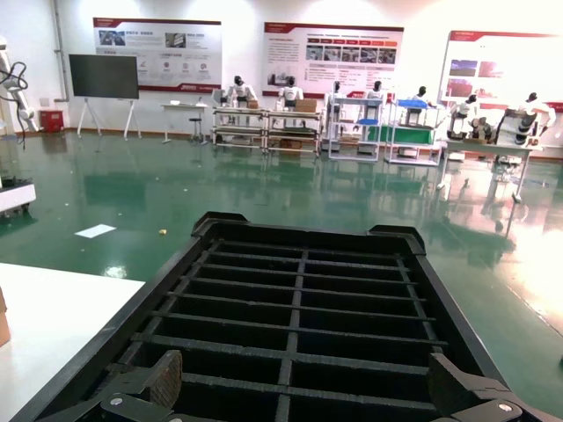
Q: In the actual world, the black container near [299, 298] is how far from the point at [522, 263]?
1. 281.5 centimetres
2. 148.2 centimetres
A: 1. 281.5 centimetres
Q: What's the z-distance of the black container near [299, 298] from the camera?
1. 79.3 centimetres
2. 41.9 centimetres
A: 2. 41.9 centimetres
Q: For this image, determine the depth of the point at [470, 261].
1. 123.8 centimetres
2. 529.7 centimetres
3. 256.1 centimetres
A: 3. 256.1 centimetres
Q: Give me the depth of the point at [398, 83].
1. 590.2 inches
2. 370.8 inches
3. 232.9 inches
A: 3. 232.9 inches
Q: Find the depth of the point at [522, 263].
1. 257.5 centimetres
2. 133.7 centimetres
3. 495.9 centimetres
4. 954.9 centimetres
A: 1. 257.5 centimetres
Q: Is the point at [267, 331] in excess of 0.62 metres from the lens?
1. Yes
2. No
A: 2. No
